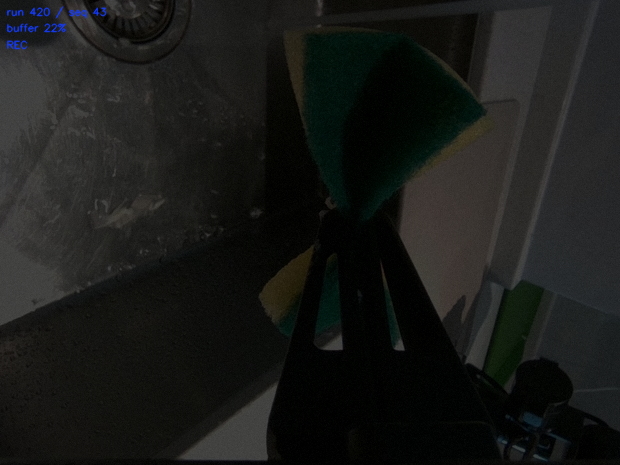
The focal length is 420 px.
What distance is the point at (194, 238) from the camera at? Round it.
49cm

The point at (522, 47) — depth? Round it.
46cm

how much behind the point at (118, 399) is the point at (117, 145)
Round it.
8cm

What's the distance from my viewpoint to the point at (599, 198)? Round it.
53cm

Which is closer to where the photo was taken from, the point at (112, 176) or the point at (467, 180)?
the point at (112, 176)

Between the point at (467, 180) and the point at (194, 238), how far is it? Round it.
32cm

